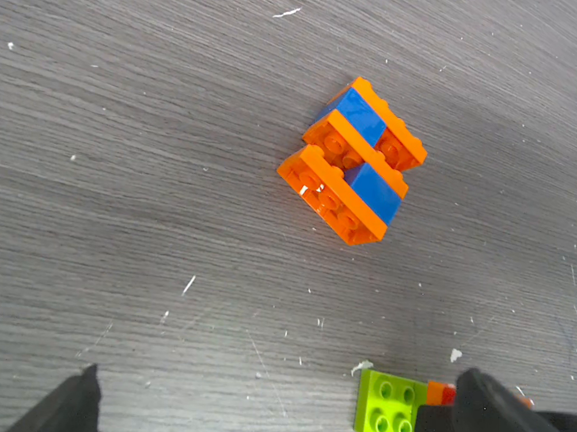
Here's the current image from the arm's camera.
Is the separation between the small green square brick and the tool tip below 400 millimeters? yes
